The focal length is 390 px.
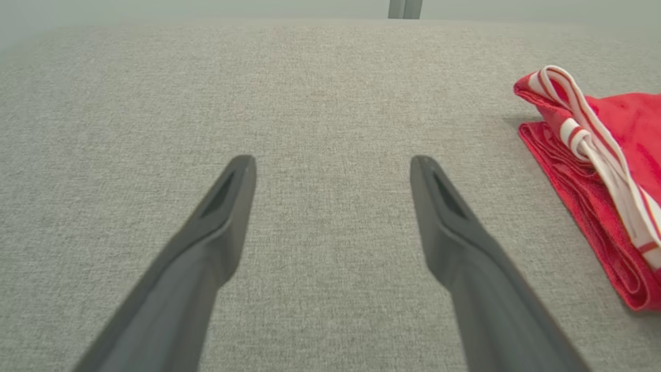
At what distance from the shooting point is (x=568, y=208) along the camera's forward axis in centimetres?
22.6

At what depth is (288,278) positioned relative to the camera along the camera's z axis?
0.638 ft

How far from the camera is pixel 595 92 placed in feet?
1.025

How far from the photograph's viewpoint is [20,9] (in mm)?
687

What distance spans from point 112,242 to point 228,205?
15.1cm

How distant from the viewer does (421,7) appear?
75.5cm

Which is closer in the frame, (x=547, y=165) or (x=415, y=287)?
(x=415, y=287)

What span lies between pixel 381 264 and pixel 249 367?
0.078m

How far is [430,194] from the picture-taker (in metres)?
0.090

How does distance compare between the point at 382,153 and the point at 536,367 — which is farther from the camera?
the point at 382,153

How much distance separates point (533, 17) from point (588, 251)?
29.26 inches

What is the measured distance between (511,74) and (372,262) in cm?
23.6

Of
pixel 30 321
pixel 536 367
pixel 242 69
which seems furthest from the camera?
pixel 242 69

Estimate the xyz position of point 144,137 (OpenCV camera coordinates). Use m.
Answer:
(-0.129, -0.033, 0.259)

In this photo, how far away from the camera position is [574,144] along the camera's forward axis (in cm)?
22.1

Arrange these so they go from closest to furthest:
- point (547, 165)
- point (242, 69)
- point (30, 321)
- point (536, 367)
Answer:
1. point (536, 367)
2. point (30, 321)
3. point (547, 165)
4. point (242, 69)

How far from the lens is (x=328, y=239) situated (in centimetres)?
20.9

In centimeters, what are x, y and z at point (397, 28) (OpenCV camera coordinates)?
(7.5, -17.6, 41.1)

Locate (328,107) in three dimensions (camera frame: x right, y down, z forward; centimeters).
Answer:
(-0.1, -6.1, 29.0)

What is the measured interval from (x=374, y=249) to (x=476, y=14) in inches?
29.05

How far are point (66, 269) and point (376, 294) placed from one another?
0.155m

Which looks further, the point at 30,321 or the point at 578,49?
the point at 578,49

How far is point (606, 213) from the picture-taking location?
0.683ft
